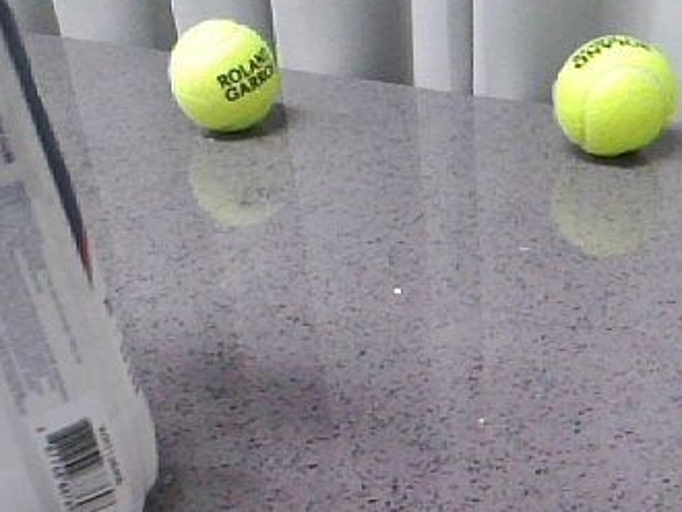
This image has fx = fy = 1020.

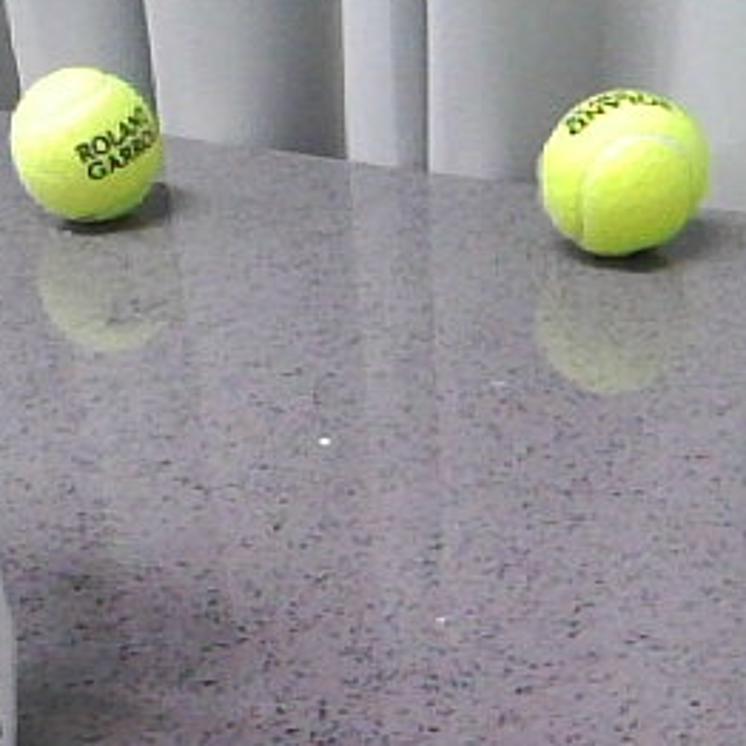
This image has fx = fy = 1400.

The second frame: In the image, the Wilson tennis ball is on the left.
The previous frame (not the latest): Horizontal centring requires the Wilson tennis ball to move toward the right.
